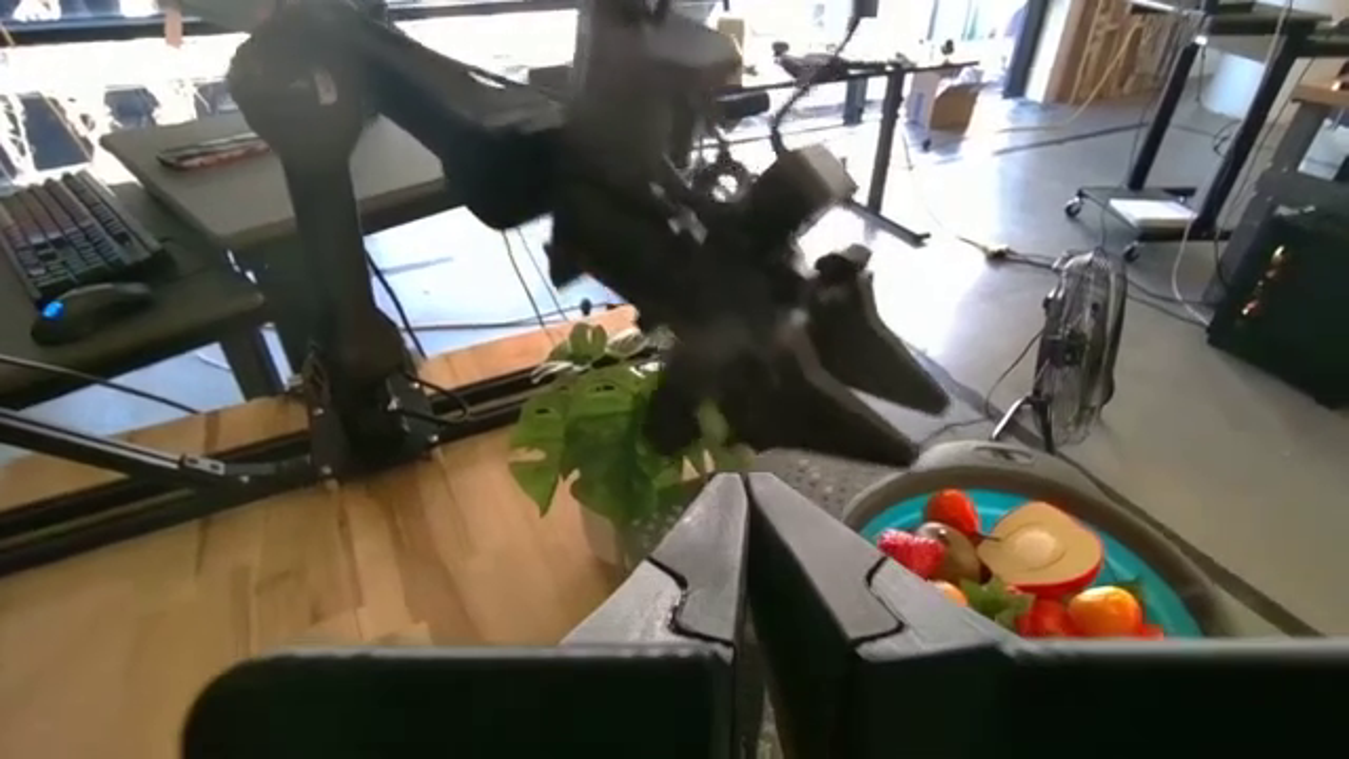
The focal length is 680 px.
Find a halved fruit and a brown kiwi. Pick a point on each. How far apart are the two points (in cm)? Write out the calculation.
Halved fruit: pixel (1042, 551), depth ≈ 36.1 cm
Brown kiwi: pixel (962, 568), depth ≈ 36.0 cm
Difference across the image ≈ 4.4 cm
Depth difference = 36.1 - 36.0 = 0.1 cm
Distance = √(difference across the image² + depth difference²) = √(4.4² + 0.1²) = 4.4 cm
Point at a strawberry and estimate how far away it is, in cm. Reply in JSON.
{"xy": [920, 551], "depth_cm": 35.3}
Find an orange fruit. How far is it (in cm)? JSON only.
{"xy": [1103, 608], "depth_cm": 32.5}
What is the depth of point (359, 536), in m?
0.645
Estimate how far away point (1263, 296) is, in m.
2.316
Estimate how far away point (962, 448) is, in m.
0.431
